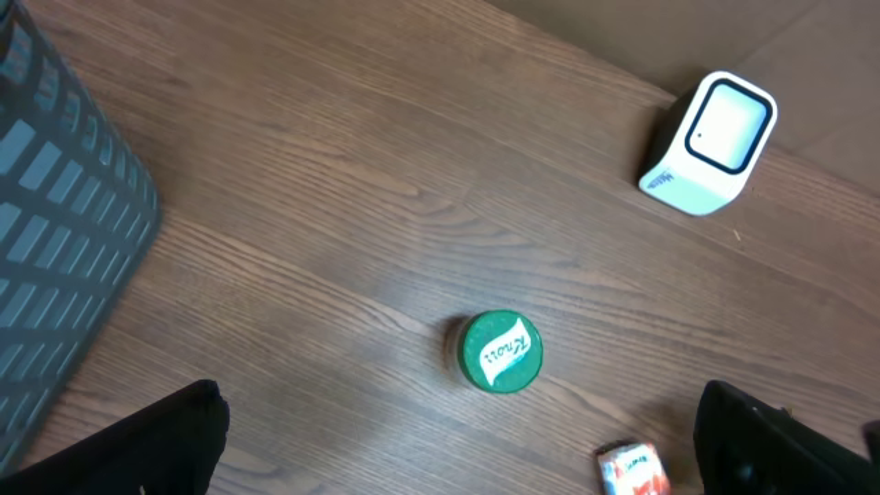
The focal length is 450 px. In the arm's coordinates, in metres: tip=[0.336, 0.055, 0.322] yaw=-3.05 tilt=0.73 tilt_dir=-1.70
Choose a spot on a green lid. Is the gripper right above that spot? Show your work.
Green lid: pixel (498, 352)
Where the gripper would land: (369, 373)
Error right in the picture ≈ 0.094 m
Error up in the picture ≈ 0.018 m
Picture right, in the arm's axes = (cos(yaw), sin(yaw)) = (cos(-3.05), sin(-3.05)) = (-0.996, -0.091)
Picture up, in the arm's axes = (-sin(yaw), cos(yaw)) = (0.091, -0.996)
Move = error right × picture right + error up × picture up = 0.094 × (-0.996, -0.091) + 0.018 × (0.091, -0.996) = (-0.092, -0.026) m
Goal = tip + move = (0.336, 0.055) + (-0.092, -0.026) = (0.244, 0.029) m
Distance to move = √((-0.092)² + (-0.026)²) = 0.096 m
Lined up (within 0.02 m)? 0.096 ≥ 0.02, so no
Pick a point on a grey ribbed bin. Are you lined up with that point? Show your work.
Grey ribbed bin: pixel (55, 234)
Where the gripper would land: (369, 373)
Error right in the picture ≈ -0.190 m
Error up in the picture ≈ 0.080 m
Picture right, in the arm's axes = (cos(yaw), sin(yaw)) = (cos(-3.05), sin(-3.05)) = (-0.996, -0.091)
Picture up, in the arm's axes = (-sin(yaw), cos(yaw)) = (0.091, -0.996)
Move = error right × picture right + error up × picture up = -0.190 × (-0.996, -0.091) + 0.080 × (0.091, -0.996) = (0.197, -0.062) m
Goal = tip + move = (0.336, 0.055) + (0.197, -0.062) = (0.533, -0.007) m
Distance to move = √(0.197² + (-0.062)²) = 0.207 m
Lined up (within 0.02 m)? 0.207 ≥ 0.02, so no
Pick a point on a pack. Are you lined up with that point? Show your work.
Pack: pixel (633, 472)
Where the gripper would land: (369, 373)
Error right in the picture ≈ 0.243 m
Error up in the picture ≈ -0.087 m
Picture right, in the arm's axes = (cos(yaw), sin(yaw)) = (cos(-3.05), sin(-3.05)) = (-0.996, -0.091)
Picture up, in the arm's axes = (-sin(yaw), cos(yaw)) = (0.091, -0.996)
Move = error right × picture right + error up × picture up = 0.243 × (-0.996, -0.091) + (-0.087) × (0.091, -0.996) = (-0.250, 0.065) m
Goal = tip + move = (0.336, 0.055) + (-0.250, 0.065) = (0.086, 0.120) m
Distance to move = √((-0.250)² + 0.065²) = 0.258 m
Lined up (within 0.02 m)? 0.258 ≥ 0.02, so no
